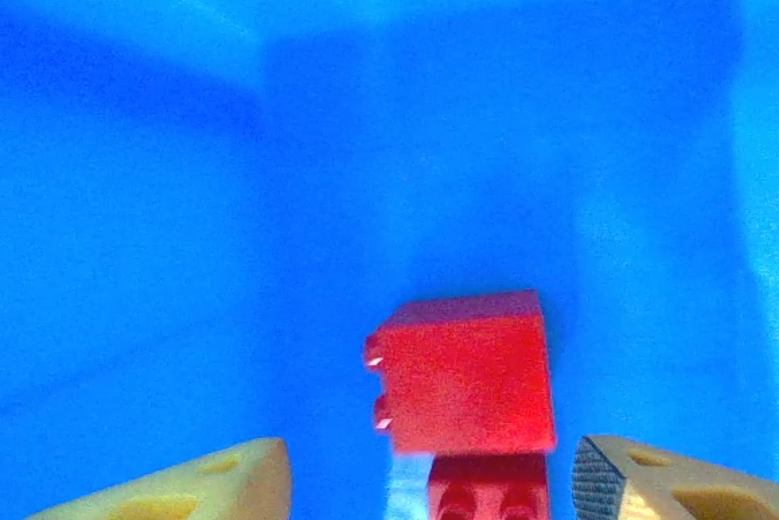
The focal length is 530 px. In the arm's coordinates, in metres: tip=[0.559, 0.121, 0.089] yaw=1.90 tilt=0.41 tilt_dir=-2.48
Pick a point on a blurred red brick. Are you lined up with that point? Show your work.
Blurred red brick: at (464, 372)
Going straight down, the gripper lands at: (449, 408)
Error right in the picture ≈ 0.004 m
Error up in the picture ≈ 0.008 m
Picture right, in the arm's axes = (cos(yaw), sin(yaw)) = (cos(1.90), sin(1.90)) = (-0.323, 0.946)
Picture up, in the arm's axes = (-sin(yaw), cos(yaw)) = (-0.946, -0.323)
Move = error right × picture right + error up × picture up = 0.004 × (-0.323, 0.946) + 0.008 × (-0.946, -0.323) = (-0.009, 0.001) m
New position = tip + move = (0.559, 0.121) + (-0.009, 0.001) = (0.550, 0.122) m
Length of the move = √((-0.009)² + 0.001²) = 0.009 m
Lined up (within 0.02 m)? 0.009 < 0.02, so yes
